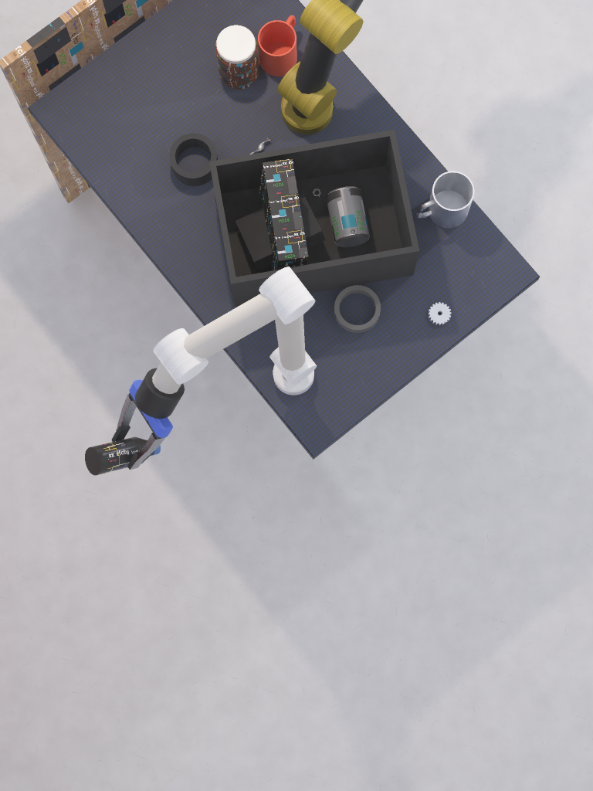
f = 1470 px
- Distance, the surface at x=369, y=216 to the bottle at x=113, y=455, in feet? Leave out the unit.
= 2.8
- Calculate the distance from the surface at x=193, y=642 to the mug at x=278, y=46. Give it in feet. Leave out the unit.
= 4.6
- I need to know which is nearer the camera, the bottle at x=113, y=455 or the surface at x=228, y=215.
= bottle at x=113, y=455
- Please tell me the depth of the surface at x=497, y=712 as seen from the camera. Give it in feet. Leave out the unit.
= 11.4
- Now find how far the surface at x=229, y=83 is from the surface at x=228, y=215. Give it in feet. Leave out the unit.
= 1.0
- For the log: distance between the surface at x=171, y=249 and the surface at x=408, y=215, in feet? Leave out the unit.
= 1.7
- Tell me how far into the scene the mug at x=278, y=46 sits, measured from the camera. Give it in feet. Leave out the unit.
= 10.4
